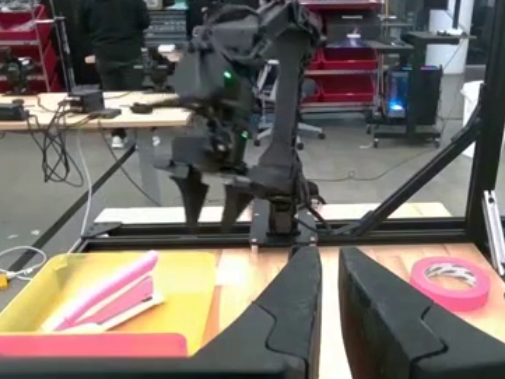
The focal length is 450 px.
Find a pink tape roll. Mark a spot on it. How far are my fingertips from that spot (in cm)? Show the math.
Where the fingertips would meet: pixel (332, 271), depth ≈ 11.0 cm
Pink tape roll: pixel (465, 299), depth ≈ 66.3 cm
Ahead = object depth − fingertip depth = 66.3 − 11.0 = 55.3 cm
Right of the fingertips ≈ 24.6 cm
Down from the fingertips ≈ 14.0 cm
Total distance = √(ahead² + right² + down²) = √(55.3² + 24.6² + 14.0²) = 62.1 cm
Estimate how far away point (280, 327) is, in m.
0.07
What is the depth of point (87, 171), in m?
3.42
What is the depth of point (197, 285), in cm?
73.0
